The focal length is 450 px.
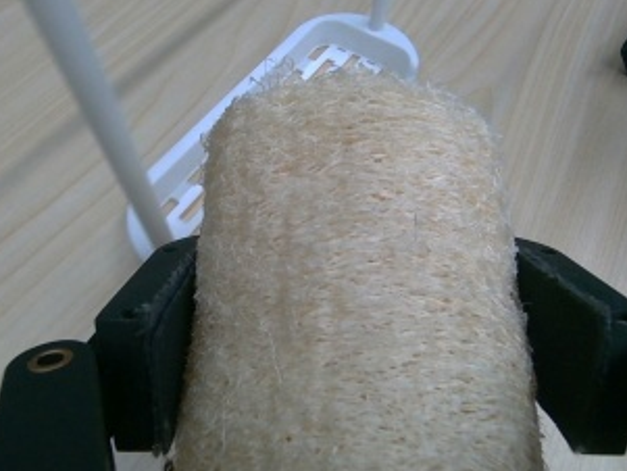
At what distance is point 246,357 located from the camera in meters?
0.056

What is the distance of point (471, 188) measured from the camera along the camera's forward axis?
0.065 m

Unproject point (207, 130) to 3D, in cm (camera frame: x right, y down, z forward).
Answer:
(-4.5, -4.5, 19.1)

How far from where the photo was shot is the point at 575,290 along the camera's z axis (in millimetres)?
73

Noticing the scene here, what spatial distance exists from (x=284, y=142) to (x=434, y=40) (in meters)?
0.226

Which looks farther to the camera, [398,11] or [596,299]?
[398,11]

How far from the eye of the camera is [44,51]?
0.756ft

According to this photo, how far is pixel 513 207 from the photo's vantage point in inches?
7.89

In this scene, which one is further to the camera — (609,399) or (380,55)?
(380,55)

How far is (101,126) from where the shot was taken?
0.098 meters

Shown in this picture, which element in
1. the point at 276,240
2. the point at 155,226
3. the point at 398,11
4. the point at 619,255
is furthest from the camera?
the point at 398,11

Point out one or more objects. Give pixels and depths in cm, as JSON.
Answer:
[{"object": "beige loofah sponge", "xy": [355, 290], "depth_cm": 5.6}]

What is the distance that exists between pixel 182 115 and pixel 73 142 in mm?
50

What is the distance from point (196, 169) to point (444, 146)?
14.9cm

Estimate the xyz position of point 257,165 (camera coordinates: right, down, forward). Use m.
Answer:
(-0.008, -0.010, 0.065)

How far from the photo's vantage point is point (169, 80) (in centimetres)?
22.5

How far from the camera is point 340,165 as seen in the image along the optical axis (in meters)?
0.062

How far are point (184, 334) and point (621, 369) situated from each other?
68mm
